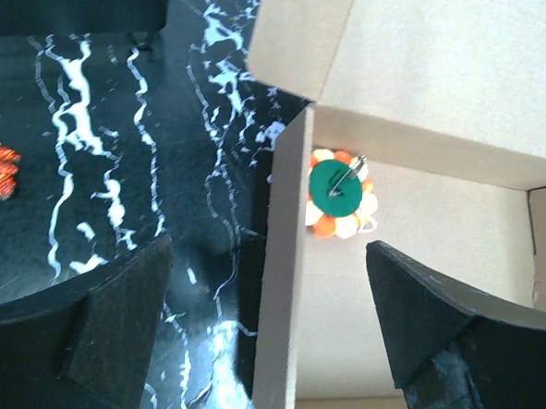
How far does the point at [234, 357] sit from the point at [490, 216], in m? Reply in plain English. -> Measured in 3D, the distance from the point at [490, 216] to the point at [234, 357] is 0.249 metres.
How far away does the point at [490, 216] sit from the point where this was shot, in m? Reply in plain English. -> The distance from the camera to the point at [490, 216] comes out to 0.316 metres.
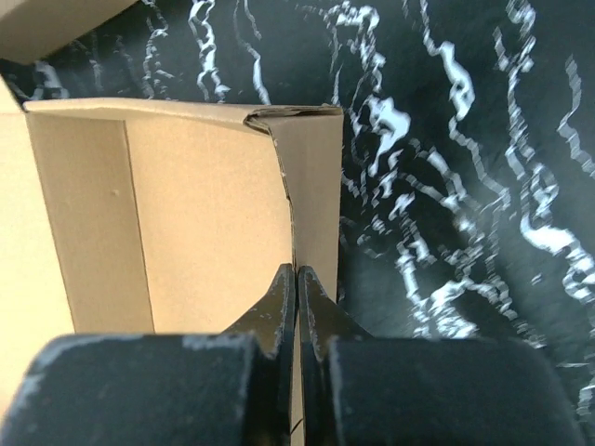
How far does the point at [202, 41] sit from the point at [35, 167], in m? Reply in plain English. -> Measured in 3D, the distance from the point at [35, 167] to the point at [202, 41] is 0.174 metres.
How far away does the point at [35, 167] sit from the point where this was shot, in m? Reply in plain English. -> The distance from the camera to the point at [35, 167] comes out to 0.224 metres.
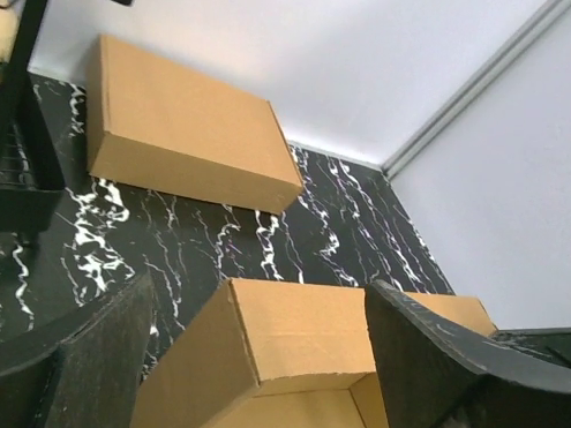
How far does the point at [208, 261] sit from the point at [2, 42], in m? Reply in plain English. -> Measured in 3D, the distance from the point at [2, 42] to the point at [208, 261] is 0.293 metres.
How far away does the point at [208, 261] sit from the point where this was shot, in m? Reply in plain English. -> The distance from the camera to the point at [208, 261] comes out to 0.495 metres.
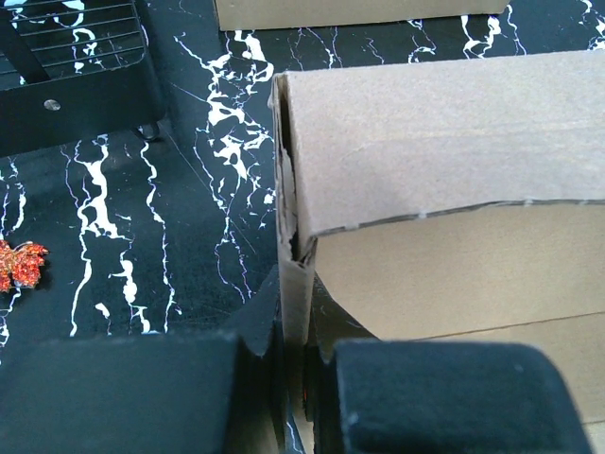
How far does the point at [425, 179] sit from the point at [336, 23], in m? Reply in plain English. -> Measured in 3D, the distance from the point at [336, 23] to the point at [425, 179] is 0.292 metres.
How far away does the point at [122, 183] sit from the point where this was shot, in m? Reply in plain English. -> The distance from the camera to the point at [122, 183] comes out to 0.261 metres.
